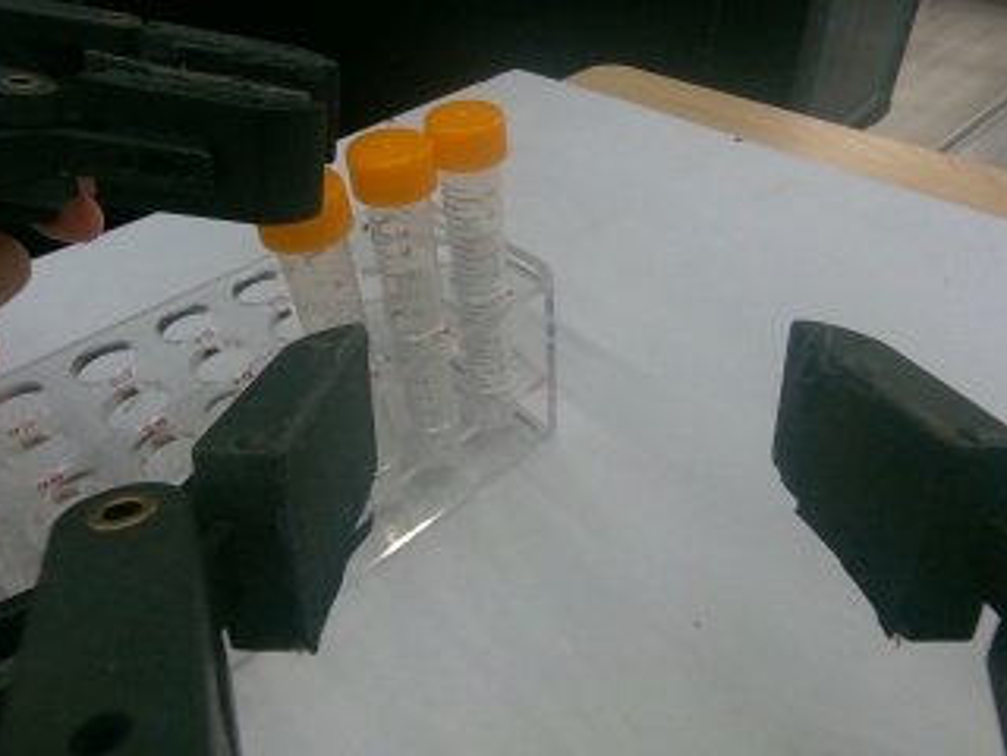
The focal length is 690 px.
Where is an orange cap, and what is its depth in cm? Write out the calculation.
Pixel: (391, 165)
Edge pixels: (350, 175), (433, 159)
Apparent size = √((433 − 350)² + (175 − 159)²) = 85 px
Actual size ≈ 2.0 cm
Depth = focal length × actual size ÷ apparent size = 690 × 2.0 ÷ 85 = 16.2 cm
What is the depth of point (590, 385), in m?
0.273
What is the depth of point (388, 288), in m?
0.184
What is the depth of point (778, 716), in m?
0.178
